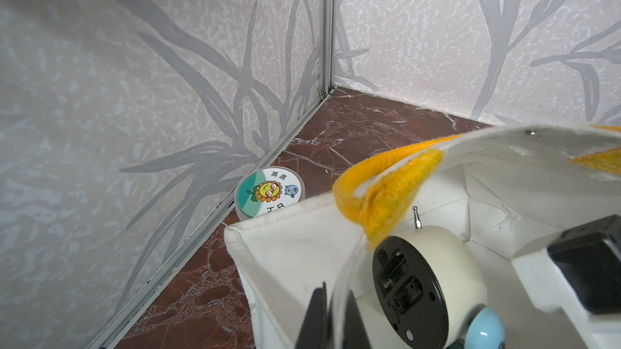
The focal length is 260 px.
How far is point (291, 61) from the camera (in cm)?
55.5
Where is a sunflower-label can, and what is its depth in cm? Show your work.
Location: (271, 188)
Opposite edges: (235, 199), (301, 179)
Apparent span = sqrt((301 - 235)^2 + (199 - 179)^2) = 69 px
Real span: about 7.9 cm
Distance from the camera = focal length * real span / apparent span = 260 * 7.9 / 69 = 29.8 cm
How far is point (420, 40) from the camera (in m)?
0.578
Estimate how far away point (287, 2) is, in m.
0.484
